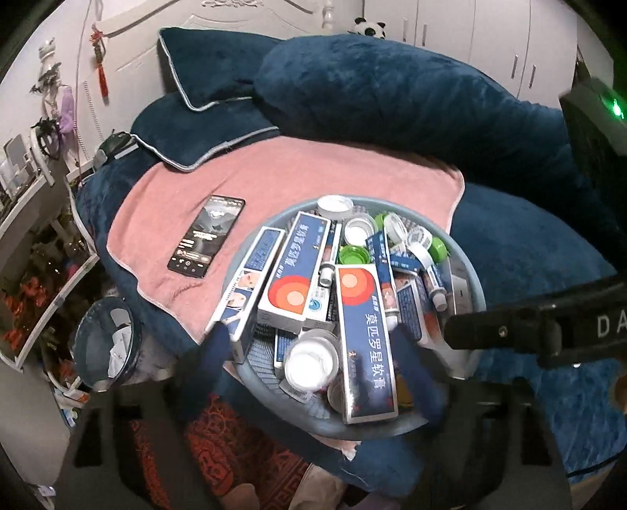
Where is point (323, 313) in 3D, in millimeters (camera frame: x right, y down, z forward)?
(8, 38, 175)

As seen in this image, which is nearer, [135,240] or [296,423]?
[296,423]

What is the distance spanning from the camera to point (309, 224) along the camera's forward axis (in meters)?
0.241

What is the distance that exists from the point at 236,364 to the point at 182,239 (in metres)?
0.243

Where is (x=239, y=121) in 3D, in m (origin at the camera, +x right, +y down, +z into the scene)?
(-0.182, -0.348, 0.507)

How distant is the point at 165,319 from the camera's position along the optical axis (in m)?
0.279

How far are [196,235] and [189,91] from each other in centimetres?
42.2

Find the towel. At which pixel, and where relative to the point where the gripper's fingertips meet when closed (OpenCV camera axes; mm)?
(314, 173), offset (3, -204, 311)

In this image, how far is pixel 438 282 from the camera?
20.4cm

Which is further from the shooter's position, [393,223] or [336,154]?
[336,154]

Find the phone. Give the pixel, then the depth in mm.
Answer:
(208, 235), 335 mm

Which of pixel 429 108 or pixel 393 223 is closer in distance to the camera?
pixel 393 223

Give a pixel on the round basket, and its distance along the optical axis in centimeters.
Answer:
(468,271), 21.6 centimeters

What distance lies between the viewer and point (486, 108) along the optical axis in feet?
1.110

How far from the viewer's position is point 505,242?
13.78 inches

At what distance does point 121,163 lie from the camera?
0.433m

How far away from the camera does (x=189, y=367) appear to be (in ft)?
0.256

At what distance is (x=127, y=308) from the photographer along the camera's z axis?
1.509 feet

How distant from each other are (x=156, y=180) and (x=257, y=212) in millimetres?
253

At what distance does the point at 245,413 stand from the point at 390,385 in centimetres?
16.5

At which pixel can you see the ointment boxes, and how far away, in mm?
(366, 345), 161 mm
